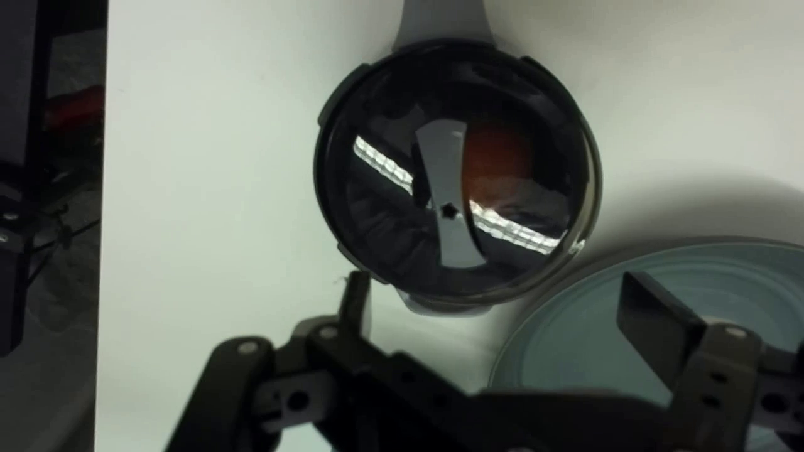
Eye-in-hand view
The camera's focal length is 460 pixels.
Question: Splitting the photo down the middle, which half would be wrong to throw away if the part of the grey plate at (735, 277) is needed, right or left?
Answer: right

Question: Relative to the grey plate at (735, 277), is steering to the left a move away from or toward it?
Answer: away from

